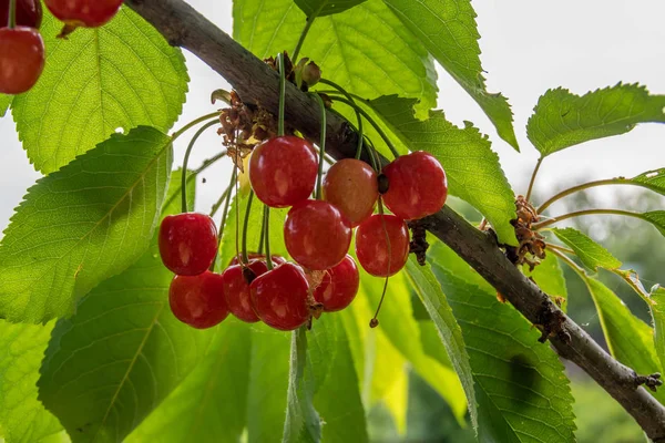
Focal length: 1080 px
- Checking: how far is the surface at (x=44, y=100) from the cluster of cherries @ (x=302, y=237)? Tell me briefly.
- 5.0 inches
- What distance is there between the green leaf @ (x=99, y=89) and the surface at (x=532, y=373)? Answer in a sentence.
- They're about 7.3 inches apart.
- I'm checking: the red cherry @ (x=283, y=171) further than 5.4 inches from the camera? Answer yes or no.
- Yes
